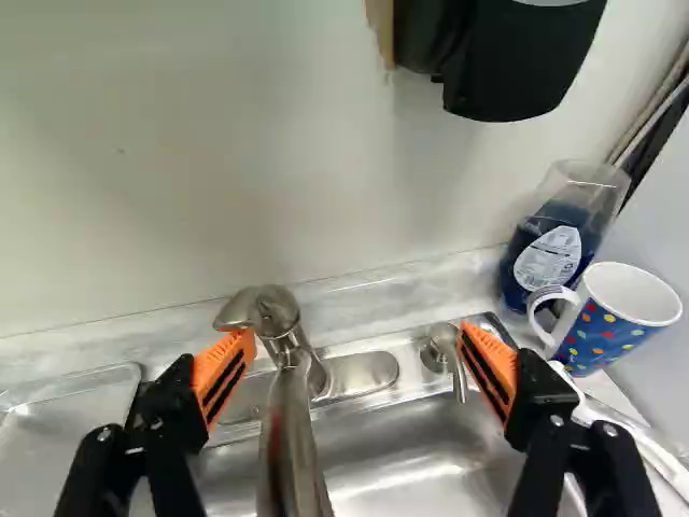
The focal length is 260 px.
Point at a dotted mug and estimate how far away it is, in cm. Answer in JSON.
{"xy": [620, 304], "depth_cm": 27.3}
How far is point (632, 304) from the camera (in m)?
0.270
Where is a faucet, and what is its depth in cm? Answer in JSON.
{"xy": [293, 490], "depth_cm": 12.6}
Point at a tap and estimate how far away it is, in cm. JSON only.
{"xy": [441, 350], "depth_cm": 33.4}
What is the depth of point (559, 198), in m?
0.280
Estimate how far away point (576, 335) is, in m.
0.300
